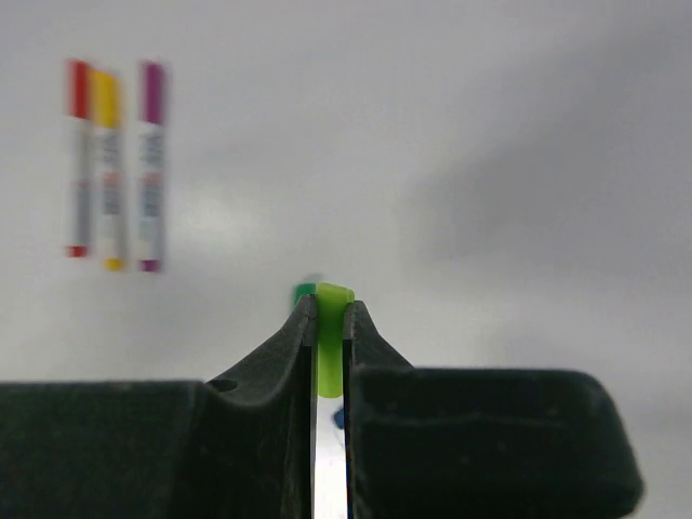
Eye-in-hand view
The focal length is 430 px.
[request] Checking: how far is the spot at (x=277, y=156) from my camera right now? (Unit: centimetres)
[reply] The camera is 26.6 centimetres from the spot at (x=277, y=156).
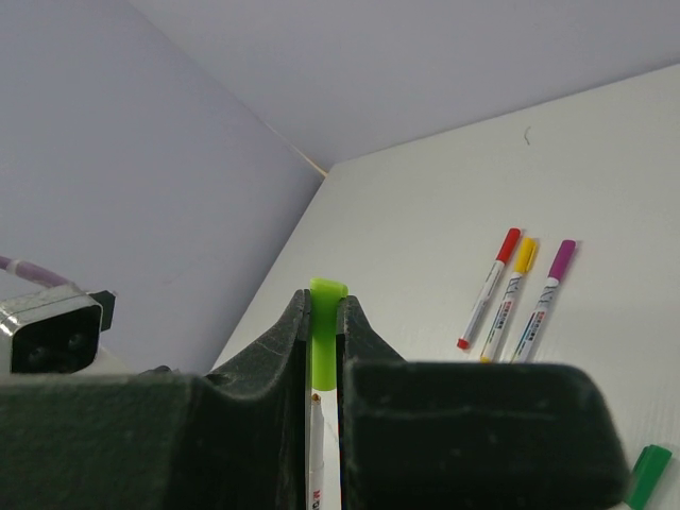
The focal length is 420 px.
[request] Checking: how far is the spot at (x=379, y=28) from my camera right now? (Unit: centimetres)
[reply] The camera is 56.3 centimetres from the spot at (x=379, y=28).
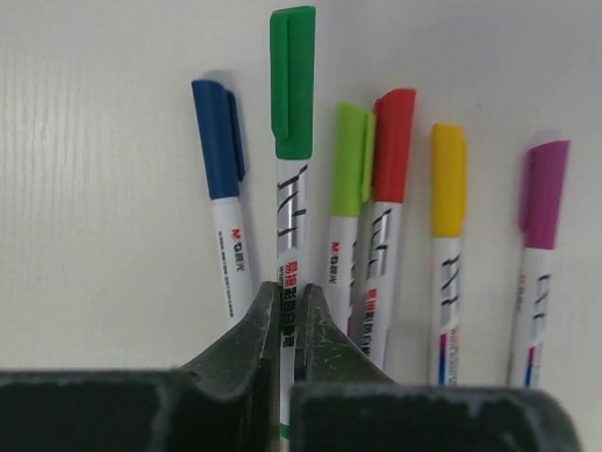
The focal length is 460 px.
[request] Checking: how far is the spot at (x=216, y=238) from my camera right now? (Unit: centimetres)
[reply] The camera is 16.8 centimetres from the spot at (x=216, y=238).
